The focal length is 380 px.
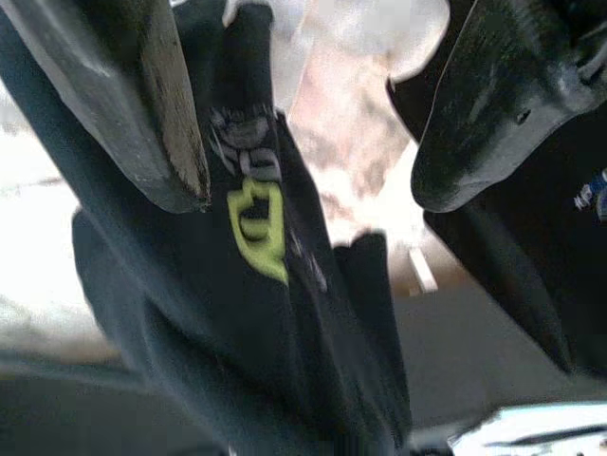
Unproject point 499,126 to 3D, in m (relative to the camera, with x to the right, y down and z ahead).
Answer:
(0.034, -0.018, 0.064)

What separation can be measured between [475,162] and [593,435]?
1182 millimetres

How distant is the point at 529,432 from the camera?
0.855 metres

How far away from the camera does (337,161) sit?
3.321ft

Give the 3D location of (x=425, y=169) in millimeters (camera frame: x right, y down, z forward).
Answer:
(29, -15, 90)

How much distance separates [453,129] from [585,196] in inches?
13.97

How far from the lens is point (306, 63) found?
82.1 centimetres

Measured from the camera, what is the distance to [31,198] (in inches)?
37.78

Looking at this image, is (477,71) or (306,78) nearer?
(477,71)

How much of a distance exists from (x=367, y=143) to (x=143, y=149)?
38.29 inches

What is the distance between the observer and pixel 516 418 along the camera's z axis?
0.854 meters

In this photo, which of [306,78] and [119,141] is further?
[306,78]

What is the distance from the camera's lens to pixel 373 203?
114.0cm

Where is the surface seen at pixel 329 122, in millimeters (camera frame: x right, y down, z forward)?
(61, -274, 933)

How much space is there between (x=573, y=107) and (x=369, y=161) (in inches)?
39.27

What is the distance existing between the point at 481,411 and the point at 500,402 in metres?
0.057

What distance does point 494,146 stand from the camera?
0.222 ft

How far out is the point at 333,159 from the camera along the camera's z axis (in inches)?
39.68

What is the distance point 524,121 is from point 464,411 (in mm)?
1011

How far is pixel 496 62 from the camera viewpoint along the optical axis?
6.2cm
